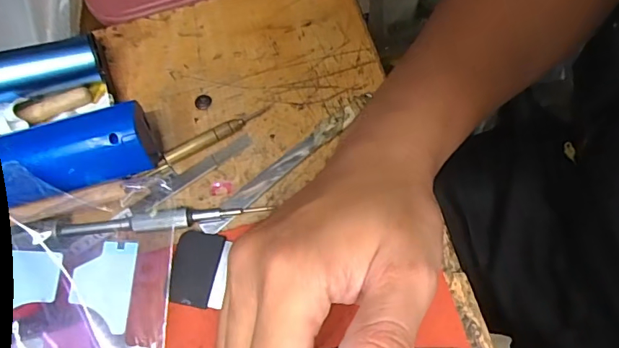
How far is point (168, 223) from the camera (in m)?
0.26
